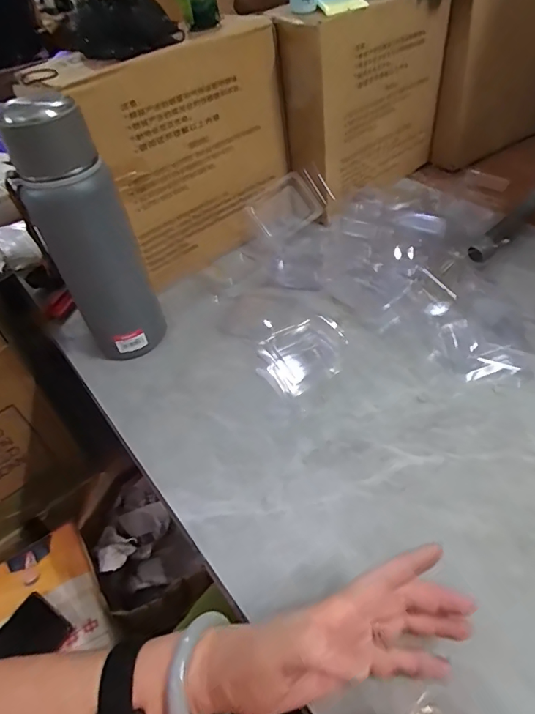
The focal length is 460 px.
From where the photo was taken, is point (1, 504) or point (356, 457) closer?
point (356, 457)

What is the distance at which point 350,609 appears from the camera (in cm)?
28.8

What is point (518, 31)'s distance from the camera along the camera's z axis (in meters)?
0.67

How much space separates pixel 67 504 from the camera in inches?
33.36

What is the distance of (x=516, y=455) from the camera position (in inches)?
16.16

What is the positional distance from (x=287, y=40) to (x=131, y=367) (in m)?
0.45

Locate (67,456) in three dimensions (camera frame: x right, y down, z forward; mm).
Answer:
(-314, 153, 771)

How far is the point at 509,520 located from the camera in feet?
1.23

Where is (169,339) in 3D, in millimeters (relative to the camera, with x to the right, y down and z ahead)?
(-118, -23, 571)

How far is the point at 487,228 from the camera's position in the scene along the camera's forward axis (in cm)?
61.4

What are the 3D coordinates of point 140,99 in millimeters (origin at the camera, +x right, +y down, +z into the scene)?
(-135, -274, 473)

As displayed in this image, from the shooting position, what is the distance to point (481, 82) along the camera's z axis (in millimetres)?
698

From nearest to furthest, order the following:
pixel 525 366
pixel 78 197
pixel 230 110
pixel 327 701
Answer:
pixel 327 701
pixel 78 197
pixel 525 366
pixel 230 110

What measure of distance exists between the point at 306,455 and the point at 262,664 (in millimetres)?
188

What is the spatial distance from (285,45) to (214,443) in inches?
19.19

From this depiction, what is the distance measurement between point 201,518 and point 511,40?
824 millimetres

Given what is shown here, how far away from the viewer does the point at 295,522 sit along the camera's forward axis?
1.303 feet

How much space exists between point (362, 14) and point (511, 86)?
37.0 centimetres

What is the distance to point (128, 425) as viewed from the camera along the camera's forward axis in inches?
18.99

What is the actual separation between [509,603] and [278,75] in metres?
0.61

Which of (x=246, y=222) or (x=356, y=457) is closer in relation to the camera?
(x=356, y=457)

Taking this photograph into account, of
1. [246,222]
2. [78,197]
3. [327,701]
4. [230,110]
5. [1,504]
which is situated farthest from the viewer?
[1,504]

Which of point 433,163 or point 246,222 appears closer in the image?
point 246,222
